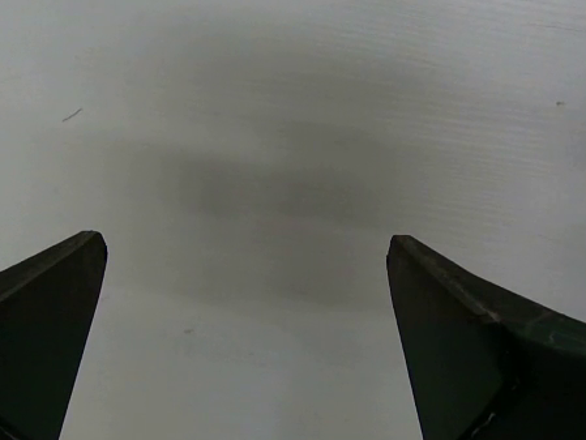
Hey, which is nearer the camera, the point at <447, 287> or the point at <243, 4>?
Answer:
point at <447, 287>
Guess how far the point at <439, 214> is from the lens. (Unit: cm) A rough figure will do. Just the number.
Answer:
24
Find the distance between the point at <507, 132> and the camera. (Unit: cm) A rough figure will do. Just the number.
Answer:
22
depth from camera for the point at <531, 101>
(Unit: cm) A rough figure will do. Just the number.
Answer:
21
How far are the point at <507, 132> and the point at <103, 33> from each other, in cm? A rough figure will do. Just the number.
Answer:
18
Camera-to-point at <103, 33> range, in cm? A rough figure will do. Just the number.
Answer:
22
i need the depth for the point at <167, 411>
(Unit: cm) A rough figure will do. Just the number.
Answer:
33
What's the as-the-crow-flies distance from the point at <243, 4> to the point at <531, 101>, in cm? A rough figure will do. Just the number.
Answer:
12
